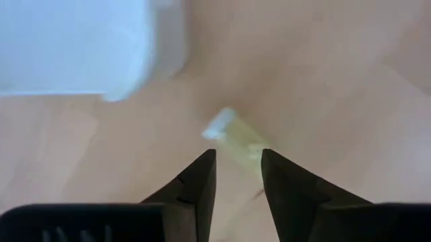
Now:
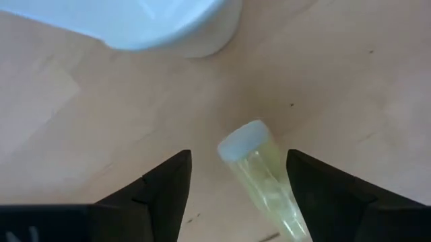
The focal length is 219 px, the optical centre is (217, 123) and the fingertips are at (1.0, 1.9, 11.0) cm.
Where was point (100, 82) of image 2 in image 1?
[110, 113]
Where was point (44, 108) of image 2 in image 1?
[79, 142]
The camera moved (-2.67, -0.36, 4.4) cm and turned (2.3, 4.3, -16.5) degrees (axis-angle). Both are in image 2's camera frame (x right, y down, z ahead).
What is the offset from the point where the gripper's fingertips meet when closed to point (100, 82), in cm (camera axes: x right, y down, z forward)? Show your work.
Match in image 1: (110, 113)
Lens distortion: small
Without the rotation = (110, 113) rotated by (-2.3, -4.3, 16.5) degrees = (96, 88)
Disparity in y = 88 - 82 = 6 px, too small to triangulate
Depth ≈ 12.8 cm
Right of the camera = (x - centre x) × depth / focal length = (100 - 217) × 12.8 / 219 = -6.8 cm
Down from the camera = (y - centre y) × depth / focal length = (82 - 123) × 12.8 / 219 = -2.4 cm
Offset = (right, down, depth) - fingertips = (-6.8, -2.4, 12.8) - (1.0, 1.9, 11.0) = (-7.8, -4.3, 1.8) cm
Is that point where the fingertips would close? no
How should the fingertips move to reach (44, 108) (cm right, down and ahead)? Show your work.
Match in image 1: (79, 142)
Lens distortion: small
Without the rotation = (79, 142) rotated by (-2.3, -4.3, 16.5) degrees = (54, 107)
Disparity in x = 54 - 44 = 10 px
Pixels from centre = 54 - 217 = -163 px
Depth = (focal length × move right - pixels from centre × move ahead) / disparity = (219 × (-2.67) - (-163) × 4.4) / 10 = (-584.73 - (-717.2)) / 10 = 132.47 / 10 = 13.2 cm
Right of the camera ≈ -10.6 cm
Down from the camera ≈ -0.9 cm
Offset = (right, down, depth) - fingertips = (-10.6, -0.9, 13.2) - (1.0, 1.9, 11.0) = (-11.6, -2.8, 2.2) cm
Is that point where the fingertips would close? no
